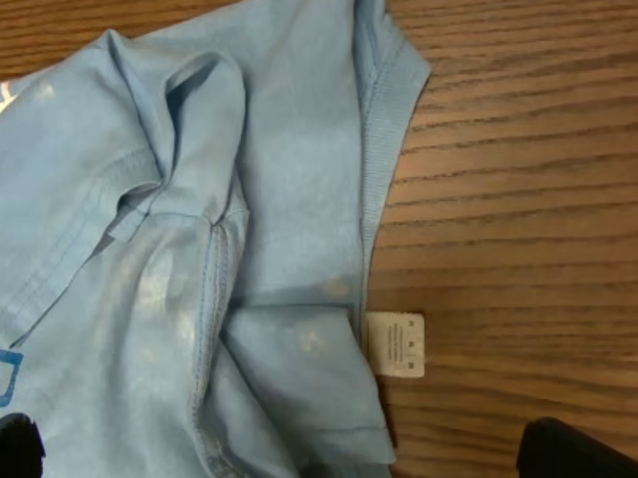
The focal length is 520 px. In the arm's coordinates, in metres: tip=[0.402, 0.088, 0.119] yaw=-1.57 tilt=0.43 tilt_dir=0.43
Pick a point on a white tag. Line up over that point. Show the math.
White tag: at (394, 328)
Spot straight below the gripper: (336, 327)
Error right in the image ≈ 0.025 m
Error up in the image ≈ 0.000 m
Image right, in the arm's axes = (cos(yaw), sin(yaw)) = (cos(-1.57), sin(-1.57)) = (0.001, -1.000)
Image up, in the arm's axes = (-sin(yaw), cos(yaw)) = (1.000, 0.001)
Move = error right · image right + error up · image up = 0.025 · (0.001, -1.000) + 0.000 · (1.000, 0.001) = (0.000, -0.025) m
Goal = tip + move = (0.402, 0.088) + (0.000, -0.025) = (0.402, 0.063) m
Length of the move = √(0.000² + (-0.025)²) = 0.025 m
Lined up before moving (within 0.02 m)? 0.025 ≥ 0.02, so no
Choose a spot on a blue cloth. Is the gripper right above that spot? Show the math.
Blue cloth: at (78, 233)
Spot straight below the gripper: (336, 327)
Error right in the image ≈ -0.123 m
Error up in the image ≈ 0.039 m
Image right, in the arm's axes = (cos(yaw), sin(yaw)) = (cos(-1.57), sin(-1.57)) = (0.001, -1.000)
Image up, in the arm's axes = (-sin(yaw), cos(yaw)) = (1.000, 0.001)
Move = error right · image right + error up · image up = -0.123 · (0.001, -1.000) + 0.039 · (1.000, 0.001) = (0.039, 0.123) m
Goal = tip + move = (0.402, 0.088) + (0.039, 0.123) = (0.441, 0.211) m
Length of the move = √(0.039² + 0.123²) = 0.129 m
Lined up (within 0.02 m)? 0.129 ≥ 0.02, so no
